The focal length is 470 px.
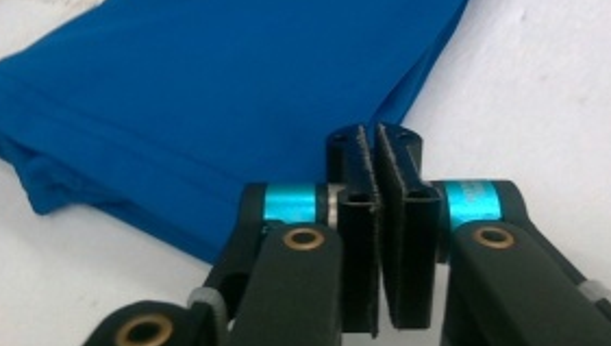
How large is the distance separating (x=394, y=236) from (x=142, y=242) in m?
0.09

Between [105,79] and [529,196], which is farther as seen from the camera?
[105,79]

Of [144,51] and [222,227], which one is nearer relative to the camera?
[222,227]

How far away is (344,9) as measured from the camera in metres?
0.17

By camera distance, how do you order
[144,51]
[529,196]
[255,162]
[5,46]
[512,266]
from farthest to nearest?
[5,46] → [144,51] → [255,162] → [529,196] → [512,266]

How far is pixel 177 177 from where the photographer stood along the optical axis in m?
0.14

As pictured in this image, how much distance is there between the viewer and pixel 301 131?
0.14 meters

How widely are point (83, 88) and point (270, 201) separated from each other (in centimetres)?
12.9

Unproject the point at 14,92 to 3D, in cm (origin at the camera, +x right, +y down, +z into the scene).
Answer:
(-11.5, -3.2, 18.9)

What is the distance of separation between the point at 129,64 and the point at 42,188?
0.190ft

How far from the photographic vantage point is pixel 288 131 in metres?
0.14

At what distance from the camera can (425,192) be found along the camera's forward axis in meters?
0.08

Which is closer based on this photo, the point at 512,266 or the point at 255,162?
the point at 512,266

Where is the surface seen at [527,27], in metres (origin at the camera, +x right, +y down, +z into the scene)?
(0.072, -0.047, 0.150)

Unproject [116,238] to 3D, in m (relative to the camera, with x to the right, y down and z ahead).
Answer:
(-0.061, 0.021, 0.154)

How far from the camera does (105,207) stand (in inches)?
6.27

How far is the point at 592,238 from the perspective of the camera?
0.11 metres

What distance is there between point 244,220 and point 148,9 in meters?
0.16

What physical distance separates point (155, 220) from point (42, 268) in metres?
0.05

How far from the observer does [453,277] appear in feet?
0.24

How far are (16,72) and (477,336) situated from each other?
0.21 m

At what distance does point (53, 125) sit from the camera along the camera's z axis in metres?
0.17

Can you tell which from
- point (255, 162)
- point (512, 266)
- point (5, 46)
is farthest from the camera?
point (5, 46)
